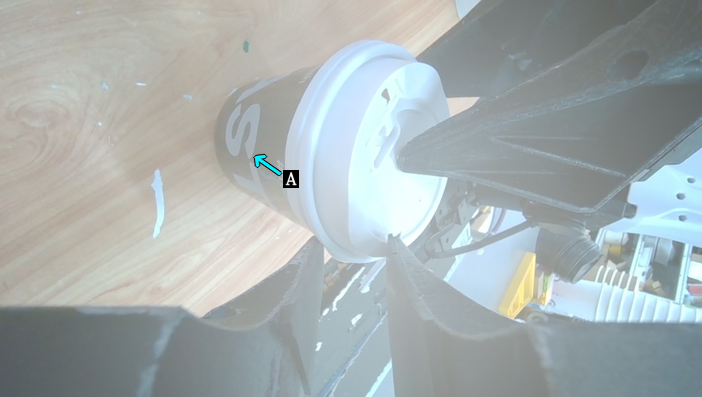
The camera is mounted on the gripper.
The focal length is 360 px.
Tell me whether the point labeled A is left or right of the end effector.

Left

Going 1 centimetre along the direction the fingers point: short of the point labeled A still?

Yes

